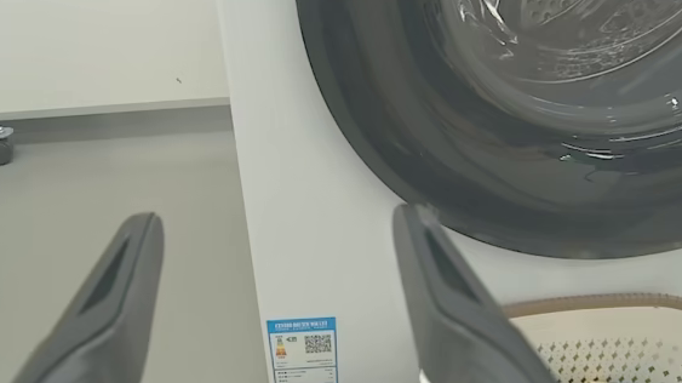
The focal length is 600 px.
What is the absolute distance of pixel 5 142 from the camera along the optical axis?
0.989 meters

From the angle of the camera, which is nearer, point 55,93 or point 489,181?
point 489,181

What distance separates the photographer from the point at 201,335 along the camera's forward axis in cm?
72.7

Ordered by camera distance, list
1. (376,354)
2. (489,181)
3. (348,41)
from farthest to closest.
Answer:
(376,354) > (489,181) > (348,41)

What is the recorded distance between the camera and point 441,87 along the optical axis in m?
0.440

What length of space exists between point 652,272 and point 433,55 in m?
0.310

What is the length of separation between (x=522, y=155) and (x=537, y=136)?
0.068 feet

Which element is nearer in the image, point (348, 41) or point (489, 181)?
point (348, 41)

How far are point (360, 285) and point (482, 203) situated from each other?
13.8 centimetres

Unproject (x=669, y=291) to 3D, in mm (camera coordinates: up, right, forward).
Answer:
(-89, 297, 604)

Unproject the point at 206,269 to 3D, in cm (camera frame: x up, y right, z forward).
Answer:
(-10.5, -18.0, 81.3)

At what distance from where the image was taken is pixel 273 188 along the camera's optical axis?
0.482 m

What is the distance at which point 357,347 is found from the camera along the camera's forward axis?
1.962 ft

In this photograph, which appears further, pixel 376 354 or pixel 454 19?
pixel 376 354

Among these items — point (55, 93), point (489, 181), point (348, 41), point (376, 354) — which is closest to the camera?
point (348, 41)

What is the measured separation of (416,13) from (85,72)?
2.393 feet

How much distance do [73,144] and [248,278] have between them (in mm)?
496

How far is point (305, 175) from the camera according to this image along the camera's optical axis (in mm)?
478

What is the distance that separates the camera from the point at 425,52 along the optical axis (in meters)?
0.425

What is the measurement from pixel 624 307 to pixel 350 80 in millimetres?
354

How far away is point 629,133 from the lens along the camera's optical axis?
0.504m

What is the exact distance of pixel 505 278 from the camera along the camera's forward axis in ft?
1.864

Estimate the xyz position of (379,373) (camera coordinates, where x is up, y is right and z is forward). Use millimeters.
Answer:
(-176, 35, 624)
